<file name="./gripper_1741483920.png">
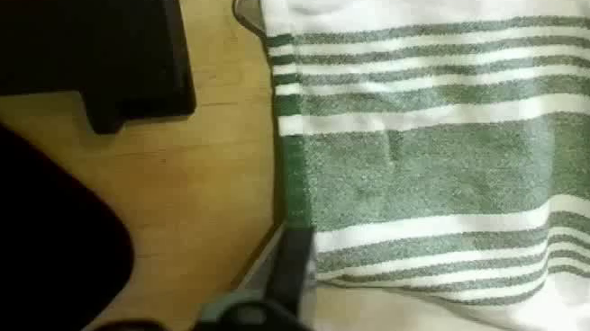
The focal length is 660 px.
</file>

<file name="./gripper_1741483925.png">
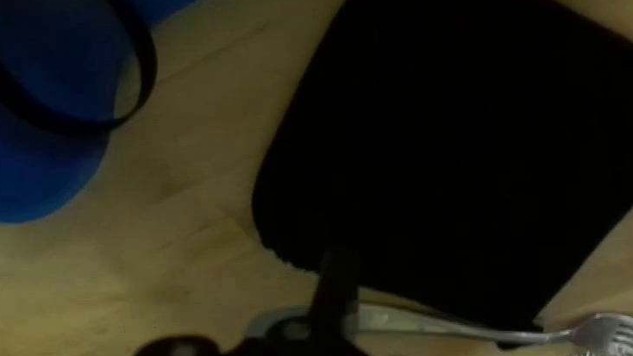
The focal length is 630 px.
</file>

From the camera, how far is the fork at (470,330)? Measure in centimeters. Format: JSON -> {"value_cm": 32.0}
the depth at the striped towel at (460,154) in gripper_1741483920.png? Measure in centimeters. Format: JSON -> {"value_cm": 38.1}
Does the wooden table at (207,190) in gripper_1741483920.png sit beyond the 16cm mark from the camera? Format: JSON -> {"value": true}
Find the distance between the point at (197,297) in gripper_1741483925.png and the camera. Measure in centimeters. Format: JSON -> {"value_cm": 33.6}
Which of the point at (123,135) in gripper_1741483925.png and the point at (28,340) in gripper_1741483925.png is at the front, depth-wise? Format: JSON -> {"value": "point at (123,135) in gripper_1741483925.png"}
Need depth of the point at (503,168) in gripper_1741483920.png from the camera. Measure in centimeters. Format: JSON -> {"value_cm": 38.3}
